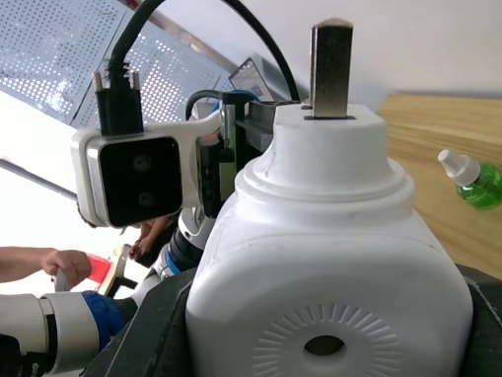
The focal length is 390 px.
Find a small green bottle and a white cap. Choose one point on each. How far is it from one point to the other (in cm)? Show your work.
Small green bottle: at (482, 184), depth ≈ 39.9 cm
White cap: at (463, 169), depth ≈ 38.8 cm
Gap across the image ≈ 2.9 cm
Depth gap = 39.9 - 38.8 = 1.1 cm
Total distance = √(gap across the image² + depth gap²) = √(2.9² + 1.1²) = 3.1 cm
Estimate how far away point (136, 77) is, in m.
0.18
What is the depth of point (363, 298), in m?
0.07
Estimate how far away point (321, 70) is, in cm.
6.9
